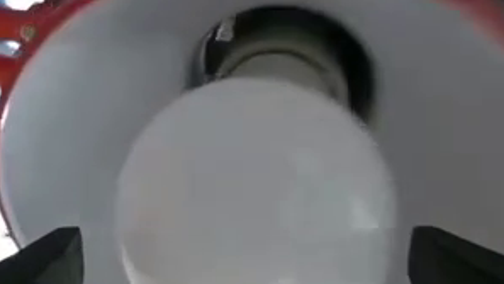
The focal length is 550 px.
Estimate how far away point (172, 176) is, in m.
0.11
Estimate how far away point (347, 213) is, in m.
0.11
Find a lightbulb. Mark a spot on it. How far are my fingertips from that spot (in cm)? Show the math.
Where the fingertips would meet: at (253, 248), depth ≈ 10.9 cm
Lightbulb: at (258, 198), depth ≈ 10.8 cm
Ahead = object depth - fingertip depth = 10.8 - 10.9 = -0.1 cm
Right of the fingertips ≈ 0.1 cm
Down from the fingertips ≈ -1.0 cm
Distance = √(ahead² + right² + down²) = √((-0.1)² + 0.1² + (-1.0)²) = 1.0 cm
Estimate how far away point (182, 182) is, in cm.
11.0
